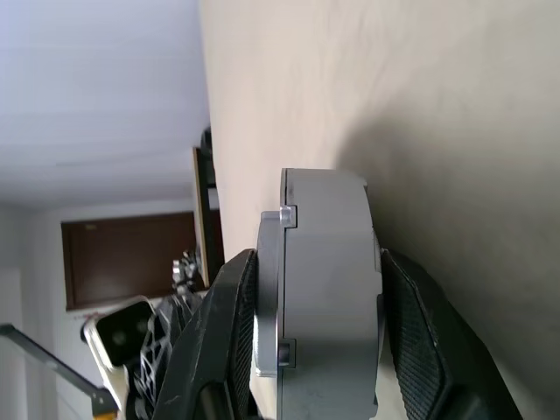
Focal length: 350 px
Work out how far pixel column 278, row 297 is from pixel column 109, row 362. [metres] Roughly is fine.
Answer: 0.19 m.
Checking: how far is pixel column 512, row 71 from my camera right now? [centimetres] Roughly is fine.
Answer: 7 cm.
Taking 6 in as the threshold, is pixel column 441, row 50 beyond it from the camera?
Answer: No.
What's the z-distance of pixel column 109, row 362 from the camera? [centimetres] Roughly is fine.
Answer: 22 cm.
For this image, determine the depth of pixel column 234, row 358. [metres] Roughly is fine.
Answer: 0.07 m.
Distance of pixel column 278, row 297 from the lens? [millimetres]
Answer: 81 mm.
